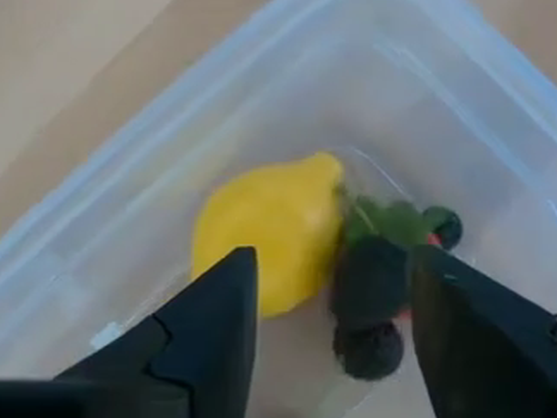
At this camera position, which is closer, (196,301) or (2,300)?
(196,301)

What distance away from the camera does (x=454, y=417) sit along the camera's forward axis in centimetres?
7.7

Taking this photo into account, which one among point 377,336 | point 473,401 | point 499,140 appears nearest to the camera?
point 473,401

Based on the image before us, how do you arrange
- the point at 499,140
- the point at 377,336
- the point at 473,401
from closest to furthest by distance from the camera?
the point at 473,401 → the point at 377,336 → the point at 499,140

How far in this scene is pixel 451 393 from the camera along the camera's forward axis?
0.077 m

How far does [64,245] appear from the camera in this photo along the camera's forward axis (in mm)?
200

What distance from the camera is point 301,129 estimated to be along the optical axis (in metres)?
0.198

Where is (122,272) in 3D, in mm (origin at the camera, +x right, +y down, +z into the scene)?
(-55, 22, 198)

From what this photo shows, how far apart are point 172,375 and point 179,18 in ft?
0.547

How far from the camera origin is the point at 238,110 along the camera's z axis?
7.78 inches

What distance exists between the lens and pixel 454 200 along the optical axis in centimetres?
19.4

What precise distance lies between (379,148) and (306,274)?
0.203 ft

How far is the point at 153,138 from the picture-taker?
198 mm

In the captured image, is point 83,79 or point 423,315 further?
point 83,79

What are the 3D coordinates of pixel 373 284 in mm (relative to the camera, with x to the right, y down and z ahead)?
(26, 20, 153)

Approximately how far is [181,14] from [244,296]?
0.458ft

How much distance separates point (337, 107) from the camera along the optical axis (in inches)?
7.76

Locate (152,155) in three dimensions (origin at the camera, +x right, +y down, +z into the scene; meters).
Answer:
(-0.045, -0.019, 0.198)

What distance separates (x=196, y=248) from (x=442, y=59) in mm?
110

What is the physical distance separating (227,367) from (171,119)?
0.425 ft

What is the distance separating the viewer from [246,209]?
0.157m

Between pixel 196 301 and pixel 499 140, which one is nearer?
pixel 196 301
